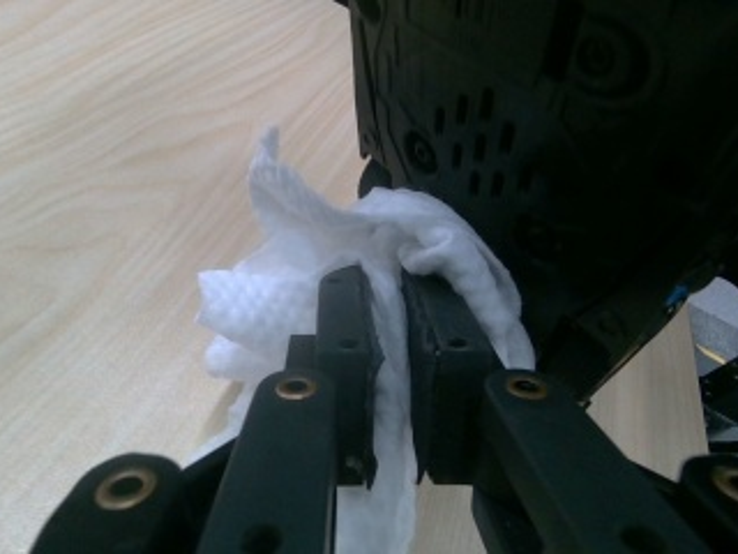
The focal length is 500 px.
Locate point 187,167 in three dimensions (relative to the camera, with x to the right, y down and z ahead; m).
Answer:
(-0.076, -0.046, 0.204)

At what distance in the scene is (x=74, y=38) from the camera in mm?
233

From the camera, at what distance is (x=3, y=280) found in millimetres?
144

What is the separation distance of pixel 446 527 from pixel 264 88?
22.3cm

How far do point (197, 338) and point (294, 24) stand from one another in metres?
0.251

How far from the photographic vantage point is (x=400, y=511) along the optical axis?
0.091 meters

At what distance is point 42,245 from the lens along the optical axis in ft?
0.514

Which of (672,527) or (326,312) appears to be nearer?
(672,527)

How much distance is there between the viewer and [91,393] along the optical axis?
0.134 meters

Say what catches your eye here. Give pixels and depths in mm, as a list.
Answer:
- crumpled white wipe (273, 301): 105 mm

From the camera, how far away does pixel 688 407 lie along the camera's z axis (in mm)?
222

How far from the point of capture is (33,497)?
0.114m

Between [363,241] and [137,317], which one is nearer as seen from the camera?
[363,241]

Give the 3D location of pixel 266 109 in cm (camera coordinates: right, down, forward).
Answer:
(-5.2, -8.5, 25.1)

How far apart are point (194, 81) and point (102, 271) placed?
0.129 metres

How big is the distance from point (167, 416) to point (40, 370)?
0.037 metres

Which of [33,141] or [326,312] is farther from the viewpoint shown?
[33,141]

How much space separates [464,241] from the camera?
9.1 centimetres
